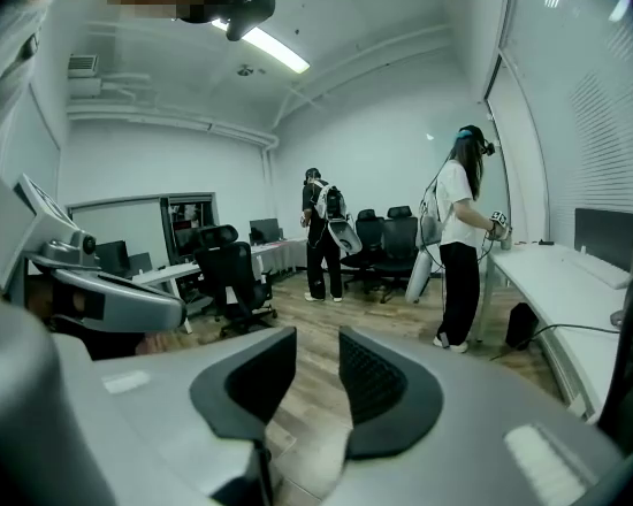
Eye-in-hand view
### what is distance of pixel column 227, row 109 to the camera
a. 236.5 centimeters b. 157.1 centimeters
a.

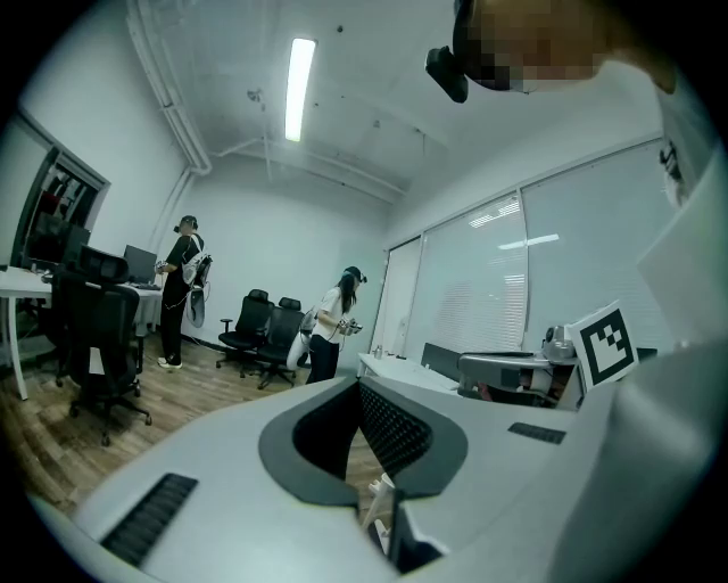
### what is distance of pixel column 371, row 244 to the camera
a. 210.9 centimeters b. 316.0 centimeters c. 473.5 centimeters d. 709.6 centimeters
b.

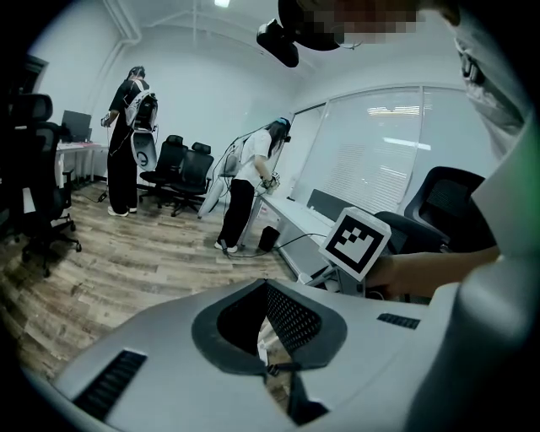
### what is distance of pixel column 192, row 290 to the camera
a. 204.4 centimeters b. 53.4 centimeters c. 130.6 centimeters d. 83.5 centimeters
d.

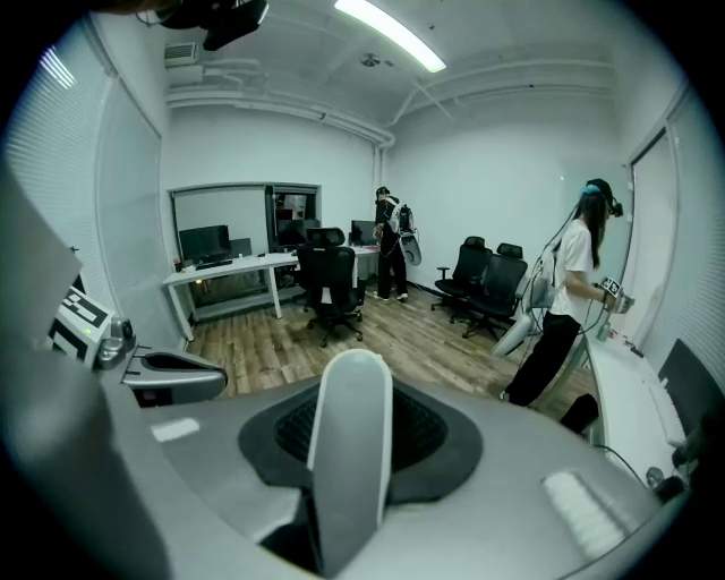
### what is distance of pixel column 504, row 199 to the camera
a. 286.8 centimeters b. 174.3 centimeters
b.

